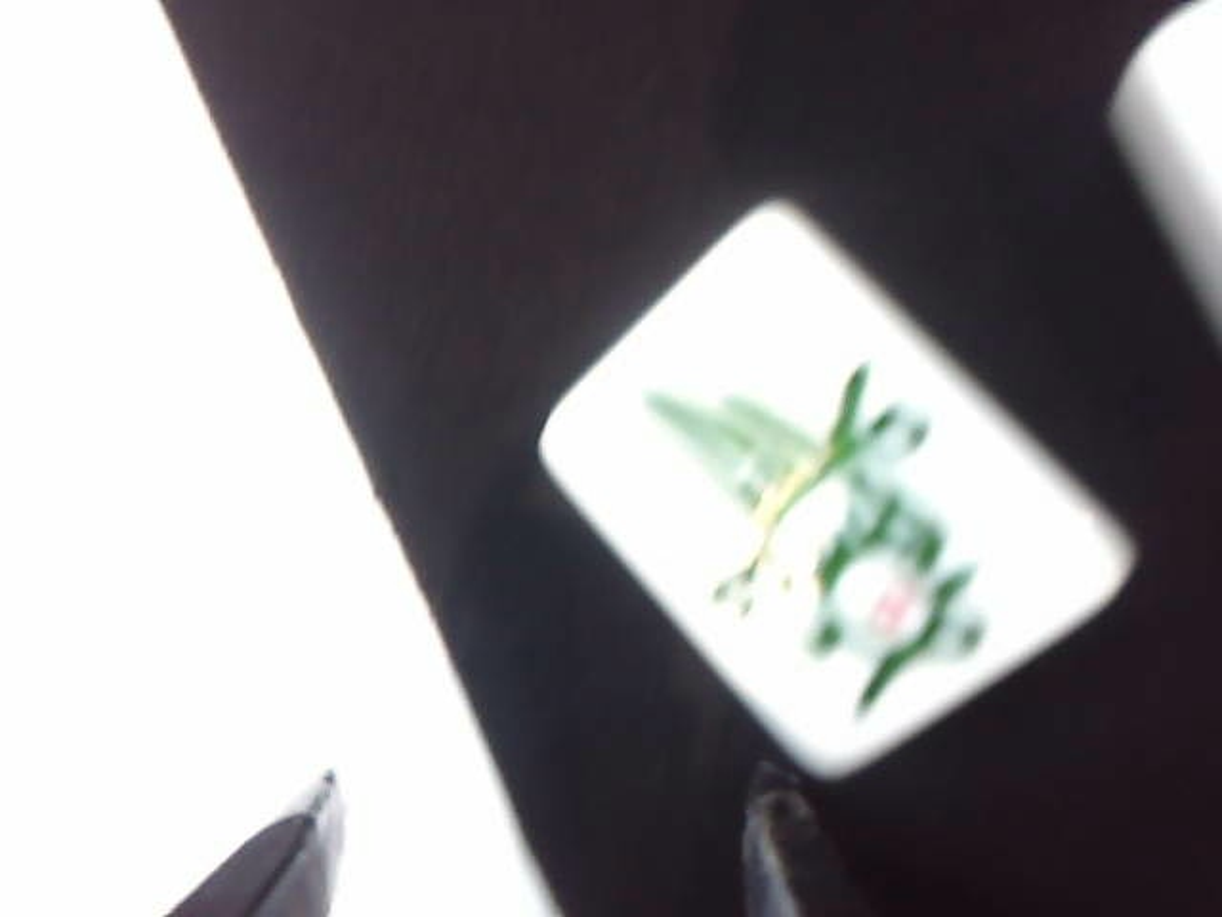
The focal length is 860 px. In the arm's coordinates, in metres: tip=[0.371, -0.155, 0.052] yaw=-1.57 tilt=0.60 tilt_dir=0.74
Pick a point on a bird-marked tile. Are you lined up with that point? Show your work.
Bird-marked tile: at (835, 490)
Spot straight below the gripper: (604, 755)
Offset right in the image ≈ 0.032 m
Offset up in the image ≈ 0.038 m
Image right, in the arm's axes = (cos(yaw), sin(yaw)) = (cos(-1.57), sin(-1.57)) = (0.001, -1.000)
Image up, in the arm's axes = (-sin(yaw), cos(yaw)) = (1.000, 0.001)
Move = offset right · image right + offset up · image up = 0.032 · (0.001, -1.000) + 0.038 · (1.000, 0.001) = (0.038, -0.032) m
Goal = tip + move = (0.371, -0.155) + (0.038, -0.032) = (0.409, -0.187) m
Length of the move = √(0.038² + (-0.032)²) = 0.050 m
Lined up (within 0.02 m)? 0.050 ≥ 0.02, so no
